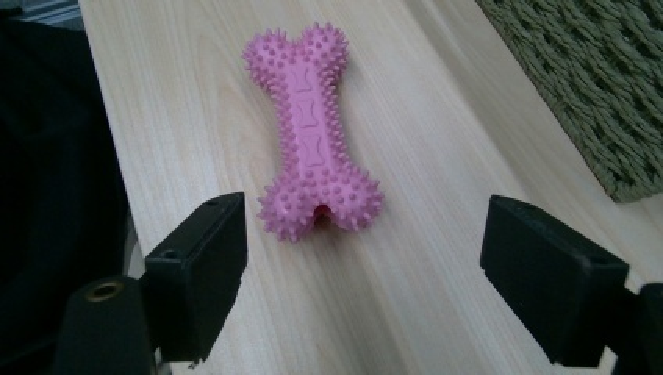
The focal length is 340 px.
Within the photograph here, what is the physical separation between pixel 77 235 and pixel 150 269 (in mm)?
198

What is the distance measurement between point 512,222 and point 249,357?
132 millimetres

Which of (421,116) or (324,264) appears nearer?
(324,264)

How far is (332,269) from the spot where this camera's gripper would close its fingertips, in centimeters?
6.7

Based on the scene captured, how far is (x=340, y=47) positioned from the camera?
0.600 feet

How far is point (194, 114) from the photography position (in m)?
0.199

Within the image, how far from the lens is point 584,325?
0.220ft

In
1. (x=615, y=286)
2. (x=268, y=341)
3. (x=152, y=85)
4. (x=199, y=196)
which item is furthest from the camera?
(x=152, y=85)

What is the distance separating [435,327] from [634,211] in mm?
123

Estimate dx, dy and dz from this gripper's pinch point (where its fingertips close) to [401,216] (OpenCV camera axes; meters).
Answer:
(0.028, 0.006, 0.066)

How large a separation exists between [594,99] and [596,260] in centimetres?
14.5

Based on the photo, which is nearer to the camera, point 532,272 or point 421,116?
point 532,272

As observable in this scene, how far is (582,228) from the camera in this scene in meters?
0.175

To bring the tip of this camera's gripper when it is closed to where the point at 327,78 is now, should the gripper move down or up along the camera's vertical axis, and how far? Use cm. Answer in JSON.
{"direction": "up", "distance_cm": 6.6}

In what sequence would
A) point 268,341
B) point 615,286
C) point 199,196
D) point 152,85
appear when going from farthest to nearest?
point 152,85 > point 199,196 > point 268,341 > point 615,286

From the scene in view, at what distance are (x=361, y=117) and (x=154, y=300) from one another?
0.154m

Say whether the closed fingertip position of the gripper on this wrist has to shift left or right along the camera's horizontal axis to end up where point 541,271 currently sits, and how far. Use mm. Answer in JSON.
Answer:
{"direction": "right", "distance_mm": 38}

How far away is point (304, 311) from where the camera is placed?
0.539ft

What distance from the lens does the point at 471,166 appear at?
18.6 centimetres

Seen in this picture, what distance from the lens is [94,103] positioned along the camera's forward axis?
0.272 m

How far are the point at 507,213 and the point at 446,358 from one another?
0.336 feet

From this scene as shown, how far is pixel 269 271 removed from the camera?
17.1cm

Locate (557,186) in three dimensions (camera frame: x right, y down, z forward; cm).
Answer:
(12.3, -0.1, 18.2)

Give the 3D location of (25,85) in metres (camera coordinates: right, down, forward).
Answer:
(-0.247, -0.084, 0.273)

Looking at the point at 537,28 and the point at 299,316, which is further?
the point at 537,28

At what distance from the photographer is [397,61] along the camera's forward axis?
0.208 meters

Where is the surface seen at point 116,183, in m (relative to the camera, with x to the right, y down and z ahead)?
(-0.155, -0.004, 0.245)
